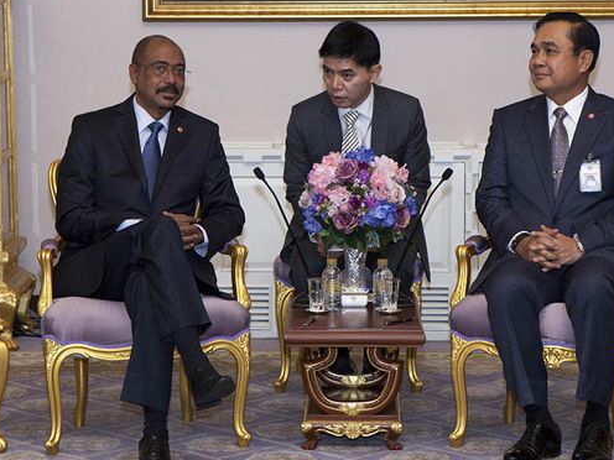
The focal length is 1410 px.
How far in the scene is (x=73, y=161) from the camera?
5571mm

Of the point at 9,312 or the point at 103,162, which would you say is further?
the point at 9,312

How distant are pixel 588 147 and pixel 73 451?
225 cm

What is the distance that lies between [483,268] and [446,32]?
2.09 meters

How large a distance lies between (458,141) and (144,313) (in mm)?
2799

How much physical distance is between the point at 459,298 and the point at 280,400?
1.01m

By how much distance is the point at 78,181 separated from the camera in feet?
18.2

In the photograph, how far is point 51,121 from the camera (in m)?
7.42

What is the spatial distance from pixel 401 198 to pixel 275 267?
110 cm

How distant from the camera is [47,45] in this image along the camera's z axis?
24.2 ft

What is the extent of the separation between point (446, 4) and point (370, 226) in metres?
2.29

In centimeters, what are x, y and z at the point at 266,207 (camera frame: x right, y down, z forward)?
(-21, -12, 721)

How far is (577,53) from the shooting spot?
5480 millimetres

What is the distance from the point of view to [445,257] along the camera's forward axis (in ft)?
23.6

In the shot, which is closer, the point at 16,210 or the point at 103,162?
the point at 103,162

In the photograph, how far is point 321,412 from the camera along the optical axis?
5.29 m

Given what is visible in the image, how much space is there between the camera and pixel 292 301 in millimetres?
6004

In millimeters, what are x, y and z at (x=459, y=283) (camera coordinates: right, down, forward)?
(583, 205, 5383)

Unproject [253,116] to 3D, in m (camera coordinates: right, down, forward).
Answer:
(-0.28, -0.59, 7.37)

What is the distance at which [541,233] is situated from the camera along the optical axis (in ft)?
17.4

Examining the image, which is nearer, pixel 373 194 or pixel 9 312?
pixel 373 194
